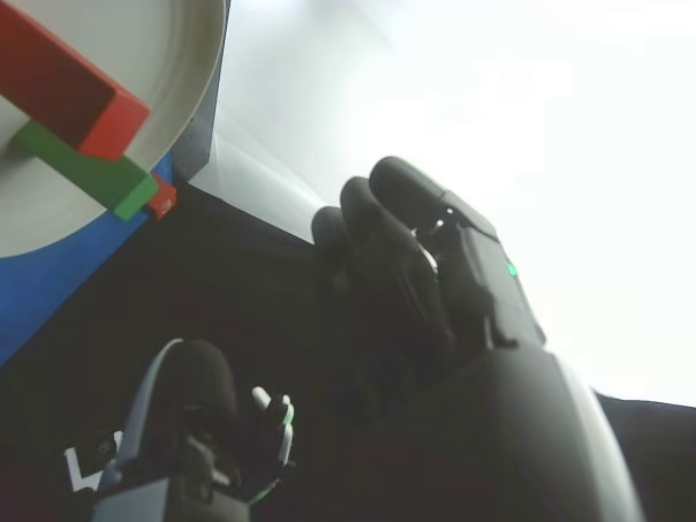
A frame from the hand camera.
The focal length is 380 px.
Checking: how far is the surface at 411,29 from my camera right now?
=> 28.0 centimeters
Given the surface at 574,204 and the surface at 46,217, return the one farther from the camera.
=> The surface at 574,204
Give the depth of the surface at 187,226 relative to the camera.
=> 46.8 centimeters
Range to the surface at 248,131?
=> 42.9 centimeters
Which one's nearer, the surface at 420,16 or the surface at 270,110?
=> The surface at 420,16
